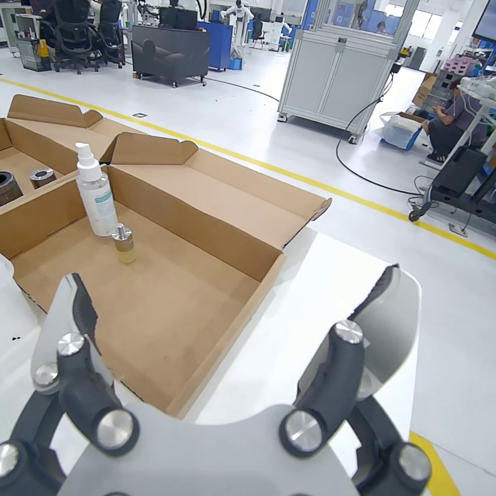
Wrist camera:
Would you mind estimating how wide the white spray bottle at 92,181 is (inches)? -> The white spray bottle at 92,181: about 1.6 in.
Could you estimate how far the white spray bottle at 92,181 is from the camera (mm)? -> Its depth is about 322 mm.
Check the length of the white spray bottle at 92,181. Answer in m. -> 0.137 m or so.
